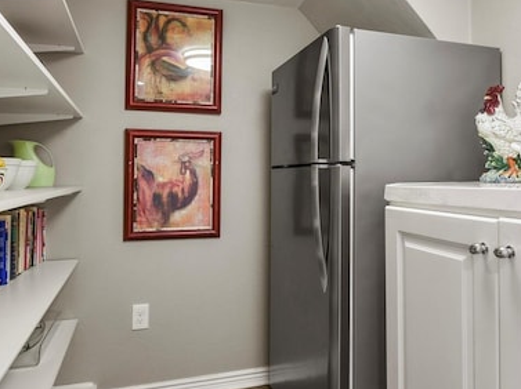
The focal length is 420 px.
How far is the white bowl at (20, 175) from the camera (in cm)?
148.8
